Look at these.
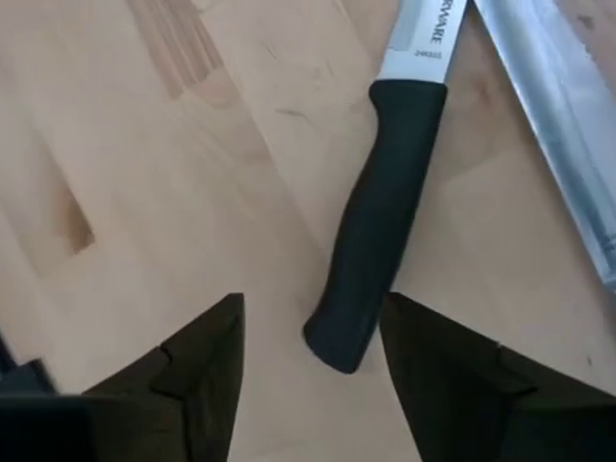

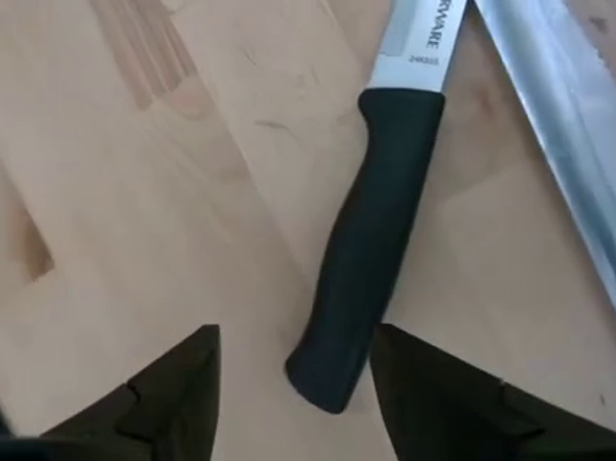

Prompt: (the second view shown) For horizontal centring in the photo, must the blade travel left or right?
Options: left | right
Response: left

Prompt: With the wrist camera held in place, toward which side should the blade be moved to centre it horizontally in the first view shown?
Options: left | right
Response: left

